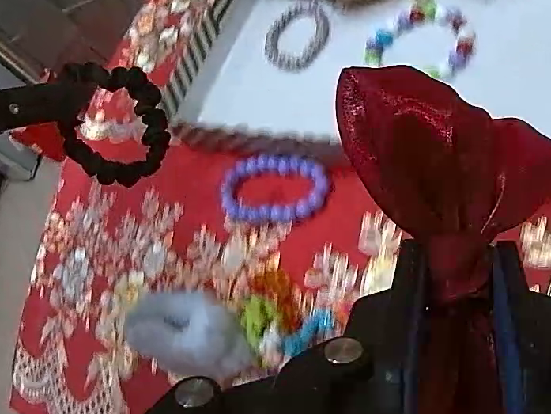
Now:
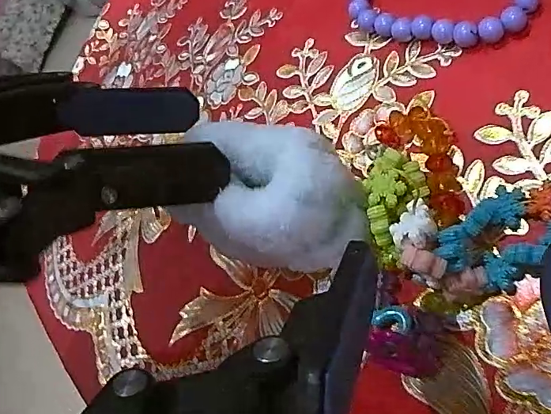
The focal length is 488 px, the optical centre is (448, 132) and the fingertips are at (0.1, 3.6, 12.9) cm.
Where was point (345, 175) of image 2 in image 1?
[229, 315]
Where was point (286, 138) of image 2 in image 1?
[194, 300]
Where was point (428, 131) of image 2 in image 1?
[277, 281]
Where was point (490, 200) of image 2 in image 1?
[314, 317]
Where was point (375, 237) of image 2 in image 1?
[254, 348]
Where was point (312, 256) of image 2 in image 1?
[221, 365]
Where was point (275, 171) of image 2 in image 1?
[191, 317]
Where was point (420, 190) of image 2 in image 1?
[275, 317]
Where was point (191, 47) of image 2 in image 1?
[126, 236]
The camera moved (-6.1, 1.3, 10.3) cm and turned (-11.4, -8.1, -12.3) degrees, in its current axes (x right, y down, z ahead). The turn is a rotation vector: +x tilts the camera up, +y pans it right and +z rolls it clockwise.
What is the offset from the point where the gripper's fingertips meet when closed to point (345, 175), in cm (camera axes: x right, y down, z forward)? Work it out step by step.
Same point in image 1: (229, 315)
Lens distortion: too large to triangulate
Depth by eye ≈ 13.8 cm
Right of the camera = (x - centre x) × depth / focal length = (345 - 448) × 13.8 / 488 = -2.9 cm
Down from the camera = (y - centre y) × depth / focal length = (175 - 132) × 13.8 / 488 = 1.2 cm
Offset = (right, down, depth) - fingertips = (-2.9, 1.2, 13.8) - (0.1, 3.6, 12.9) = (-3.0, -2.4, 0.9) cm
Between the fingers? no
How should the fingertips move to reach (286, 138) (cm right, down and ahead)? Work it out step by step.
Same point in image 1: (194, 300)
Lens distortion: too large to triangulate
Depth by eye ≈ 13.9 cm
Right of the camera ≈ -4.8 cm
Down from the camera ≈ 0.2 cm
Offset = (right, down, depth) - fingertips = (-4.8, 0.2, 13.9) - (0.1, 3.6, 12.9) = (-4.9, -3.4, 1.0) cm
Between the fingers? no
